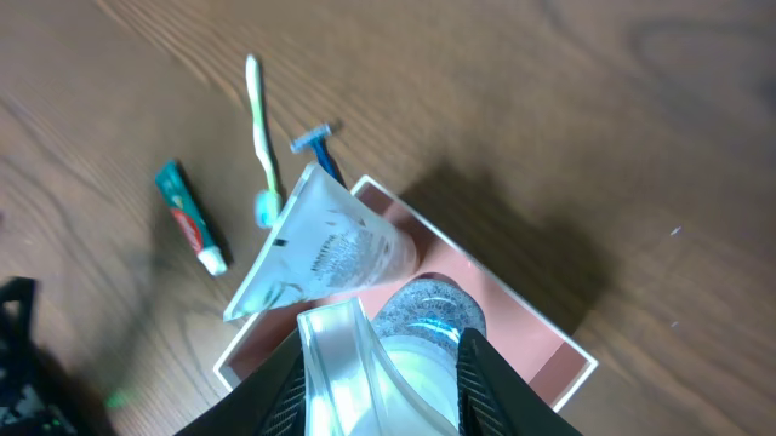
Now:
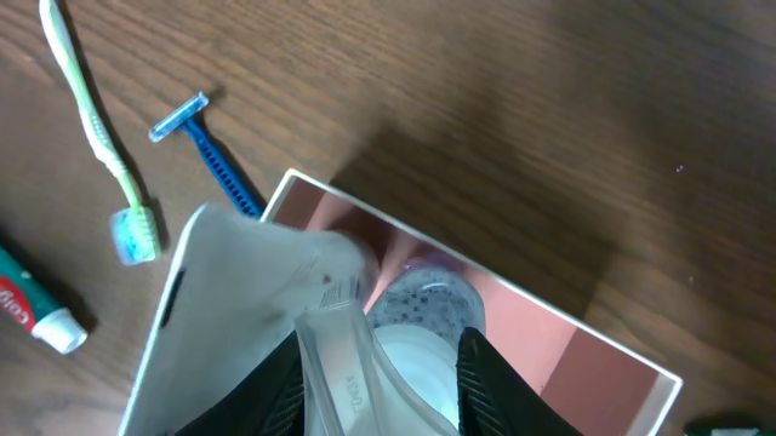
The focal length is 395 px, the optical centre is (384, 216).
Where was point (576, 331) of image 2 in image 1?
[563, 343]
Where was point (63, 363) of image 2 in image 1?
[208, 283]
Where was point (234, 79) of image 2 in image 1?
[350, 119]
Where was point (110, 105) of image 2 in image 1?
[272, 126]
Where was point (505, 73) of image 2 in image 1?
[539, 138]
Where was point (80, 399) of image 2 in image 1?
[212, 309]
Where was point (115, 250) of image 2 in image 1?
[254, 215]
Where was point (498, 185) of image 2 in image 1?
[520, 219]
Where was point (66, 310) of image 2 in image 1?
[218, 249]
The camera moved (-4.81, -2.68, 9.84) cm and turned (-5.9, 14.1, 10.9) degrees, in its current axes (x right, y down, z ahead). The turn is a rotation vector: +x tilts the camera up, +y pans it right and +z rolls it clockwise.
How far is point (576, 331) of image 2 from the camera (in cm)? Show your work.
In image 1: (563, 343)
Lens distortion: small
With the camera's turn undone = (563, 343) rotated by (5.9, -14.1, -10.9) degrees = (468, 268)
Disparity in x = 468 - 576 = -108 px
Pixels from centre = 468 - 384 = 84 px
Depth = (focal length * move right - pixels from centre * move ahead) / disparity = (395 * (-4.81) - 84 * 9.84) / (-108) = (-1899.95 - 826.56) / (-108) = -2726.51 / (-108) = 25.2 cm
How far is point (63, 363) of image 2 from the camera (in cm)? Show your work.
In image 1: (208, 283)
Lens distortion: small
With the camera's turn undone = (208, 283) rotated by (5.9, -14.1, -10.9) degrees = (95, 295)
Disparity in y = 295 - 363 = -68 px
Pixels from centre = 295 - 216 = 79 px
Depth = (focal length * move down - pixels from centre * move ahead) / disparity = (395 * (-2.68) - 79 * 9.84) / (-68) = (-1058.6 - 777.36) / (-68) = -1835.96 / (-68) = 27.0 cm
